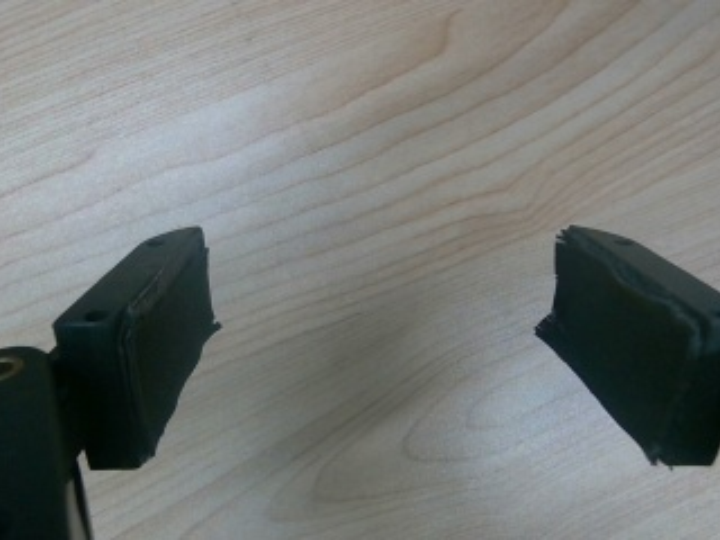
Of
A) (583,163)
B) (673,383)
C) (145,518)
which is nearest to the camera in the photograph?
(673,383)

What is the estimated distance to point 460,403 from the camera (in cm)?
15.2

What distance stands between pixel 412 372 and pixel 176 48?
0.138m

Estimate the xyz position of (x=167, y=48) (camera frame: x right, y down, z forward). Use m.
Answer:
(-0.068, -0.078, 0.170)

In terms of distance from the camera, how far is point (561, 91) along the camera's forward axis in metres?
0.170

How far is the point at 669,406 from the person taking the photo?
0.075 metres

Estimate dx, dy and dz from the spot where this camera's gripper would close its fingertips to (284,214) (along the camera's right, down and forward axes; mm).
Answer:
(-28, -14, 53)

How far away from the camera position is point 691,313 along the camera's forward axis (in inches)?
2.86

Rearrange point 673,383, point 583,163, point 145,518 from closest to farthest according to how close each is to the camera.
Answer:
1. point 673,383
2. point 145,518
3. point 583,163

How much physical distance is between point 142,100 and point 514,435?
0.165 m

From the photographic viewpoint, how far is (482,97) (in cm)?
16.9

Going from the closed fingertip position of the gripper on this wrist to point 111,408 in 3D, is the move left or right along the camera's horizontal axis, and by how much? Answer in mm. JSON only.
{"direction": "left", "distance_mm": 40}

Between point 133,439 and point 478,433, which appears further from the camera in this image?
point 478,433

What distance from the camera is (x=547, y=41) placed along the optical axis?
6.82 inches

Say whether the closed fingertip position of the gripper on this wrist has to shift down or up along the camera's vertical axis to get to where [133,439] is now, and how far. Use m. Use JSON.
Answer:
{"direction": "down", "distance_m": 0.031}

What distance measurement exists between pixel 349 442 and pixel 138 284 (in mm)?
92

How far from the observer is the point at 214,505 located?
0.477 ft

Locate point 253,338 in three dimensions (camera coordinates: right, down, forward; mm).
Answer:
(-34, 22, 154)

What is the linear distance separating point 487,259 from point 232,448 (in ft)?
0.327

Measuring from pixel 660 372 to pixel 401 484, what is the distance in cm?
9.2

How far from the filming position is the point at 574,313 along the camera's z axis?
99 mm

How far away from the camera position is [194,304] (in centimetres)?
9.7

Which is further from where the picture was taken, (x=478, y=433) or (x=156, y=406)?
(x=478, y=433)

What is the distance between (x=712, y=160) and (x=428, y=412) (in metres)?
0.129

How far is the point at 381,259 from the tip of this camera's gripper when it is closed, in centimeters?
5.1

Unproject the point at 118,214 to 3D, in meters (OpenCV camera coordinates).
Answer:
(-0.080, -0.018, 0.160)

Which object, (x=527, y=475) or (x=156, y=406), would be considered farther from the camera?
(x=527, y=475)
